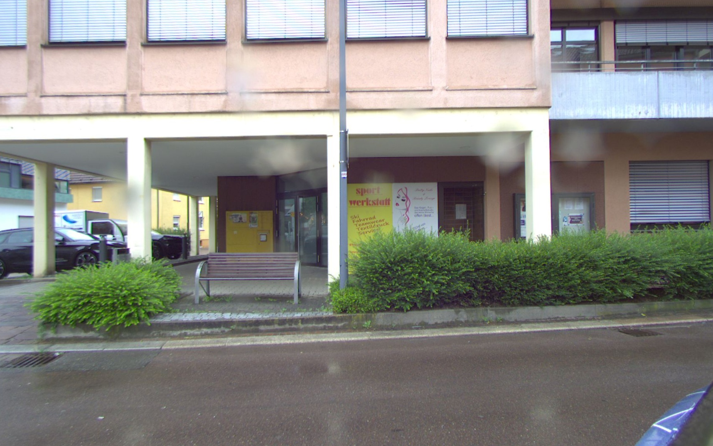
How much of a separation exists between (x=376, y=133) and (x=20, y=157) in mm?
8908

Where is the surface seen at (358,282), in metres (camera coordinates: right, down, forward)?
(0.03, 0.97, 6.99)

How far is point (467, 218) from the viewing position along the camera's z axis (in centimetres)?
1187

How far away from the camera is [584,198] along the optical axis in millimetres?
10970

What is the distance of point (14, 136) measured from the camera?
310 inches

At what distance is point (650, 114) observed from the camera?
937 cm

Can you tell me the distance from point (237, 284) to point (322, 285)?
1881mm

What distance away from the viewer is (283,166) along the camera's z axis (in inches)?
501

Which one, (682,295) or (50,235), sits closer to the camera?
(682,295)

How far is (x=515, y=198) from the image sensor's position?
10.9 metres

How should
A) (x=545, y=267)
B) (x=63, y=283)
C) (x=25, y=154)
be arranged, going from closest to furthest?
(x=63, y=283) < (x=545, y=267) < (x=25, y=154)

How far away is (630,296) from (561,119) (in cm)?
420

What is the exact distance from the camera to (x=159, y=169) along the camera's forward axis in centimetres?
1270

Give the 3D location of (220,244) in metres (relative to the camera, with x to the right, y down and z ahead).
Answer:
(-4.66, 0.70, 13.83)

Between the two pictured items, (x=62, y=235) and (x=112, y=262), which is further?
(x=62, y=235)

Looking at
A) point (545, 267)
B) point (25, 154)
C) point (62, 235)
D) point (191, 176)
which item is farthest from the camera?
point (191, 176)

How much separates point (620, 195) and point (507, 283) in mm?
6146

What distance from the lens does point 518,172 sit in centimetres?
1088

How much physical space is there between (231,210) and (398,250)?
8.94 metres

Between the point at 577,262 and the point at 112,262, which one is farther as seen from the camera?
the point at 577,262

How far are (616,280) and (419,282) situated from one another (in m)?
3.48

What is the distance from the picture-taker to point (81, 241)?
37.7 feet

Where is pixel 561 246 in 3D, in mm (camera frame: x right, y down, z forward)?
(3447, 386, 7163)
